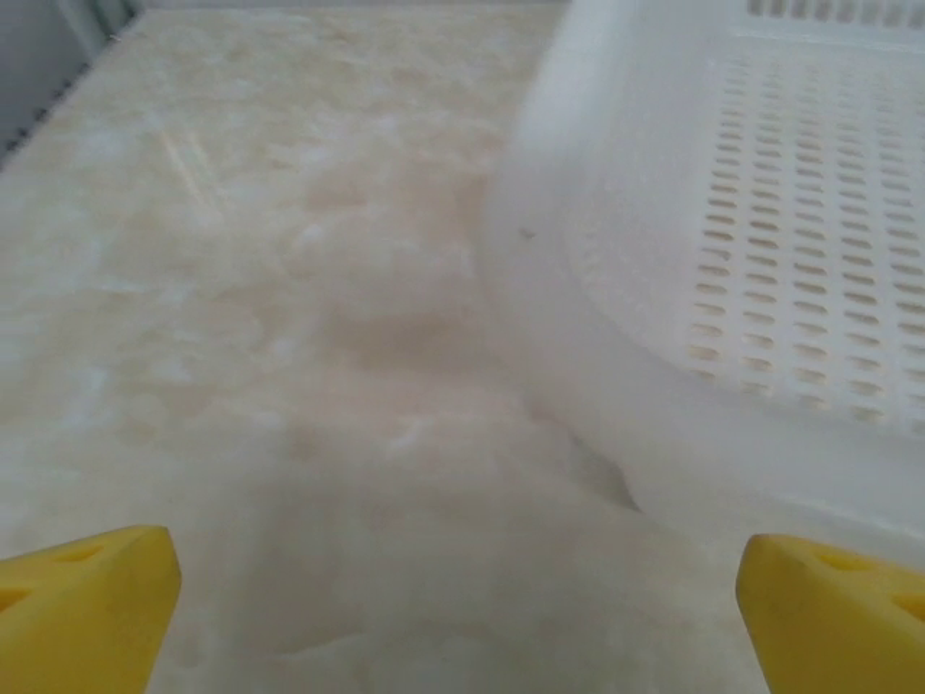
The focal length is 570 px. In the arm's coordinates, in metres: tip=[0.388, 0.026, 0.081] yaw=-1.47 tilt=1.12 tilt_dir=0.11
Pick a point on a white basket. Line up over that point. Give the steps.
White basket: at (708, 201)
Spot straight below the gripper: (462, 637)
Offset right in the image ≈ 0.100 m
Offset up in the image ≈ 0.158 m
Image right, in the arm's axes = (cos(yaw), sin(yaw)) = (cos(-1.47), sin(-1.47)) = (0.101, -0.995)
Image up, in the arm's axes = (-sin(yaw), cos(yaw)) = (0.995, 0.101)
Move = offset right * image right + offset up * image up = 0.100 * (0.101, -0.995) + 0.158 * (0.995, 0.101) = (0.167, -0.084) m
New position = tip + move = (0.388, 0.026) + (0.167, -0.084) = (0.555, -0.058) m
Length of the move = sqrt(0.167^2 + (-0.084)^2) = 0.187 m
Already lined up (within 0.02 m)? 0.187 >= 0.02, so no
